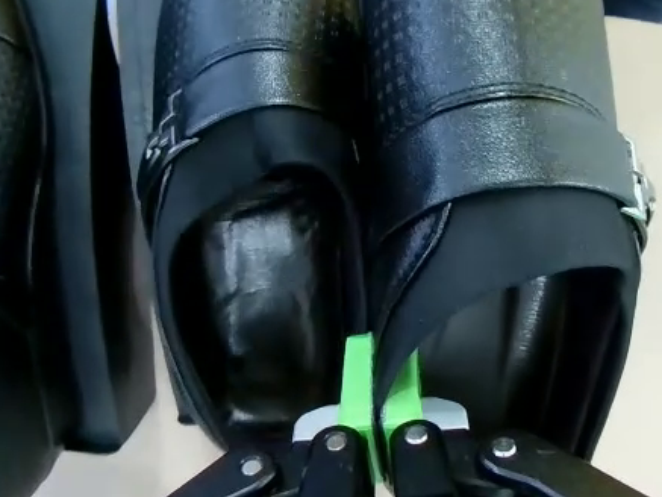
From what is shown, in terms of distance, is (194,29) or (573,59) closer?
(573,59)

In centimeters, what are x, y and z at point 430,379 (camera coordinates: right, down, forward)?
(2.8, 3.8, 15.3)

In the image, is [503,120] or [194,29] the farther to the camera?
[194,29]

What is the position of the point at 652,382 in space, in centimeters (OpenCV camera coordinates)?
(21.9, 9.6, 32.9)

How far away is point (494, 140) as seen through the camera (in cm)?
10.8

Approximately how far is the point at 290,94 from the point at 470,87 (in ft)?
0.18

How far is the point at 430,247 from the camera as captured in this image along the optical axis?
109 mm

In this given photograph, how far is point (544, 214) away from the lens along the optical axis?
103 mm

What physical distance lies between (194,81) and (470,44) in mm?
86

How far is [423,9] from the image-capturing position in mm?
120

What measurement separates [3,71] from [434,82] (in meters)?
0.18

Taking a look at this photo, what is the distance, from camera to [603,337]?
12.5 centimetres

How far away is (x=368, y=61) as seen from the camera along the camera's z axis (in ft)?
0.45

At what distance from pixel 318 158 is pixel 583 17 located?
0.261ft

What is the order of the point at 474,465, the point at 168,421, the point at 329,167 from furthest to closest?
1. the point at 168,421
2. the point at 329,167
3. the point at 474,465

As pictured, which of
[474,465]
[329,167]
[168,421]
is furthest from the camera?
[168,421]

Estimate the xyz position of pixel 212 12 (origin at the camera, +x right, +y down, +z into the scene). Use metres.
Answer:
(-0.039, -0.074, 0.162)

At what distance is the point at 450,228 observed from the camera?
0.354 ft

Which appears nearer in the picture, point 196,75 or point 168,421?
point 196,75

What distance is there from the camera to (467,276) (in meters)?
0.10

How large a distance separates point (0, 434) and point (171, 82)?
0.15 metres

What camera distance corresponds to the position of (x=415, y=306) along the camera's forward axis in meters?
0.11

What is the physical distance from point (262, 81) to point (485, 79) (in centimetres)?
6.8
